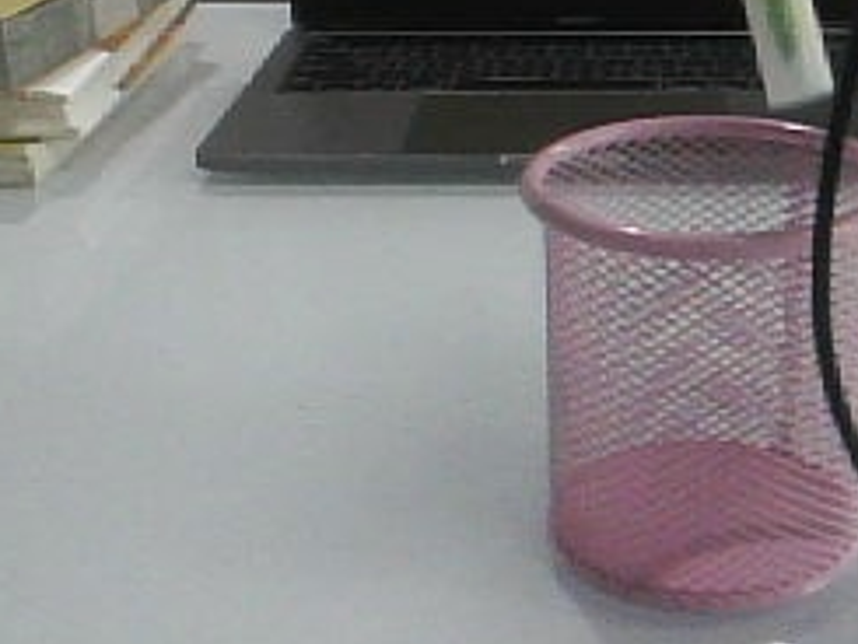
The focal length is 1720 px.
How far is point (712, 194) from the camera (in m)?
0.456
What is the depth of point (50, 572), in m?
0.434
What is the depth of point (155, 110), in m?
0.793
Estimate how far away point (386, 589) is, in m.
0.425
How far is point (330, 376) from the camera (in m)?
0.536
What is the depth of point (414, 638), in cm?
40.7
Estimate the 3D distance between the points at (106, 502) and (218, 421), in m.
0.051
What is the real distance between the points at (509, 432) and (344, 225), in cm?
18.2
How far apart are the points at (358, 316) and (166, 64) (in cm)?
32.0
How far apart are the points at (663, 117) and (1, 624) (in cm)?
20.6
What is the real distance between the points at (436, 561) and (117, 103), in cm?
41.0
